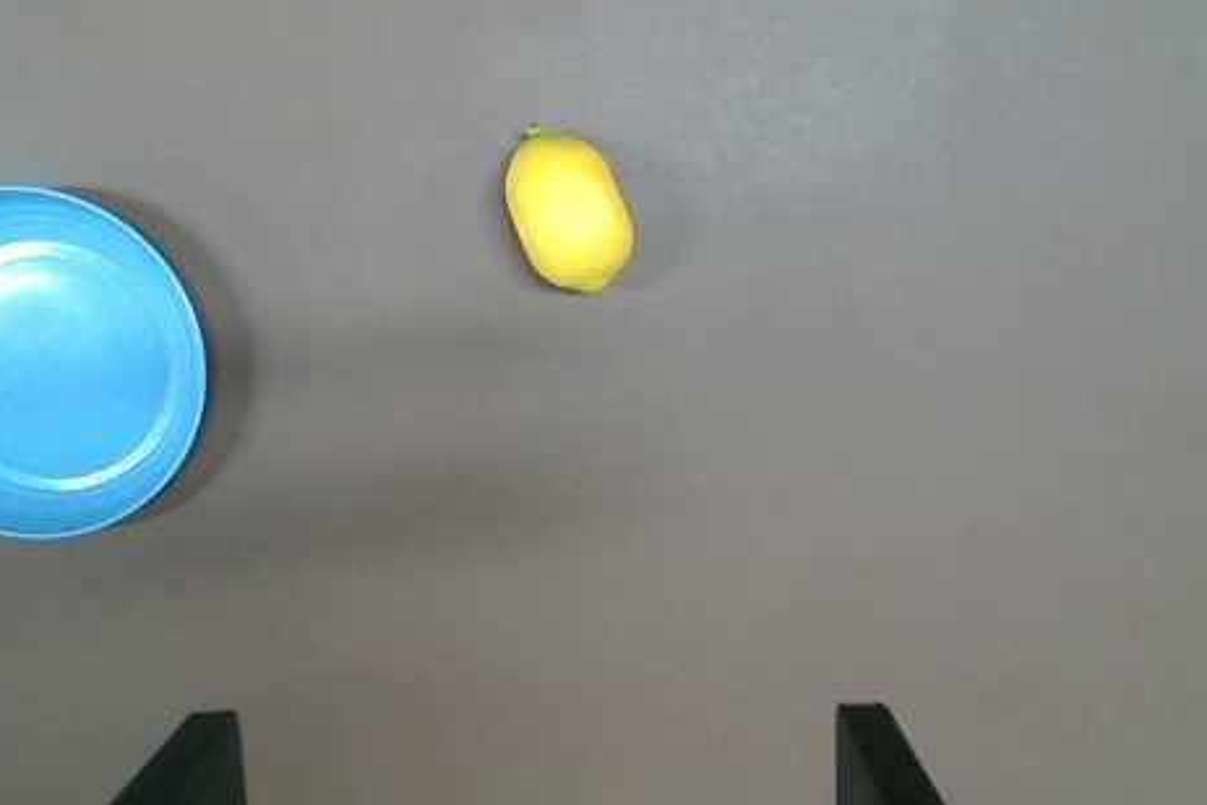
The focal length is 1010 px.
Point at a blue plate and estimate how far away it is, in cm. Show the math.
Pixel: (24, 360)
Edges: (24, 188), (24, 537)
Size in pixels = 537 - 188 = 349 px
Physical size ≈ 19.7 cm
Distance from the camera = focal length · physical size / size in pixels = 1010 · 19.7 / 349 = 57.0 cm
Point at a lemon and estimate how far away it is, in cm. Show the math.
Pixel: (569, 217)
Edges: (534, 129), (601, 290)
Size in pixels = √((601 - 534)² + (290 - 129)²) = 174 px
Physical size ≈ 9.4 cm
Distance from the camera = focal length · physical size / size in pixels = 1010 · 9.4 / 174 = 54.6 cm
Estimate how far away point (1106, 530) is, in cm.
60.3
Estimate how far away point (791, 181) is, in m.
0.571
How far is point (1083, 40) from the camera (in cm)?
56.0
